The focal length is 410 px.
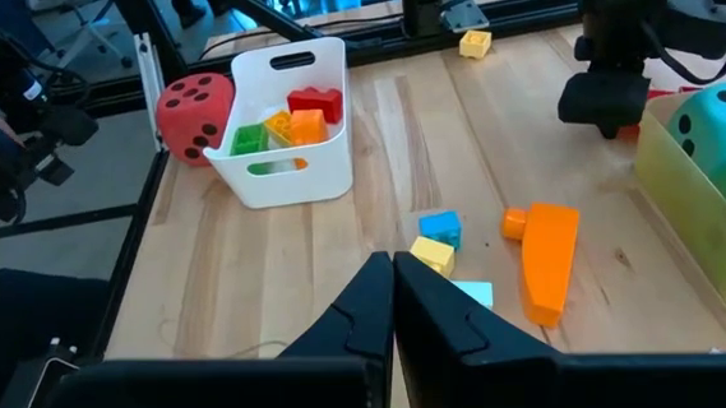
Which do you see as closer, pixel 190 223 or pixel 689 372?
pixel 689 372

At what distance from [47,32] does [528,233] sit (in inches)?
142.84

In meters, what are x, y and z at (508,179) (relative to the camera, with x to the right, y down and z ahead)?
(0.144, -0.025, 0.413)

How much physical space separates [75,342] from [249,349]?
15.5cm

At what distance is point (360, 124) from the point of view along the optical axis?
50.4cm

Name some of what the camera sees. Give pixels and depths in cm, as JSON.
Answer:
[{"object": "loose orange block", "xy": [544, 253], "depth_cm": 31.8}]

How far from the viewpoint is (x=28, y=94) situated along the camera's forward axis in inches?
23.23

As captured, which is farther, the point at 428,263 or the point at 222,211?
the point at 222,211

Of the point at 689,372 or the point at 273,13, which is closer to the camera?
the point at 689,372

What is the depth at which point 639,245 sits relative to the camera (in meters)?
0.345

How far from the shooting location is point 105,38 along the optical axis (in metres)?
2.774

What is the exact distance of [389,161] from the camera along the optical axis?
45.5 centimetres

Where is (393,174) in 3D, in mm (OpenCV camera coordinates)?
(32, -32, 442)

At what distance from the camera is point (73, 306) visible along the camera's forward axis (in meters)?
0.399

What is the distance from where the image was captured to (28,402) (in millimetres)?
278

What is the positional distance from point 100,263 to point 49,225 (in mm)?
415

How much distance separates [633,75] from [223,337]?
0.403m

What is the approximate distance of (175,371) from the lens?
34 mm
